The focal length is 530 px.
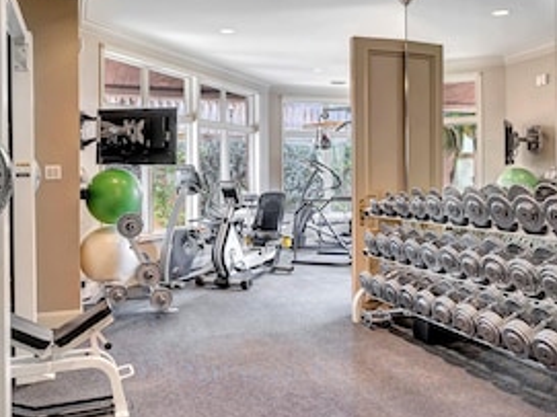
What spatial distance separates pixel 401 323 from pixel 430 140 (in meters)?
1.63

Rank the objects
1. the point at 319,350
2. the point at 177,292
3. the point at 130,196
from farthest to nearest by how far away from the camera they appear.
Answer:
the point at 177,292
the point at 130,196
the point at 319,350

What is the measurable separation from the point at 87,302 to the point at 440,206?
3.53 metres

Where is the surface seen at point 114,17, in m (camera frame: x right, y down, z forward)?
(-1.65, -1.96, 5.35)

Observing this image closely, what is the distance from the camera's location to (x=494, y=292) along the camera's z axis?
10.2ft

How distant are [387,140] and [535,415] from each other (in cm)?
254

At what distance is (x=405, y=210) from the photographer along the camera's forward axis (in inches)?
157

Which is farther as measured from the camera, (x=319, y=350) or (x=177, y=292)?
(x=177, y=292)

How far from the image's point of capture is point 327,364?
3563 millimetres

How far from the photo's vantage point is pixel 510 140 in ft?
13.6

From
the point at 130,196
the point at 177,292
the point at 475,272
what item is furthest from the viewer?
the point at 177,292

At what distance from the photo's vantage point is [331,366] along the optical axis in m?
3.52

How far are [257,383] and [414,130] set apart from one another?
8.53 ft

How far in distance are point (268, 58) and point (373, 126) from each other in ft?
10.3

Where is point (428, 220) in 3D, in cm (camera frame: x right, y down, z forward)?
(112, 8, 382)

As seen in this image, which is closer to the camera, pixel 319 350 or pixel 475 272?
pixel 475 272

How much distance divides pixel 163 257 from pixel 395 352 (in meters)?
2.50

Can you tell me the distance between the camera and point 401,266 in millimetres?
3979

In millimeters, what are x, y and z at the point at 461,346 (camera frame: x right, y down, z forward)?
(1370, 1007, 3882)

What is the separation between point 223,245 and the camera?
5888 mm

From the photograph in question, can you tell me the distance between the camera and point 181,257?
5698 mm

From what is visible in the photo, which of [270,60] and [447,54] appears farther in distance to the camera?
[270,60]

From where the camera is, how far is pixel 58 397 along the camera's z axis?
320cm
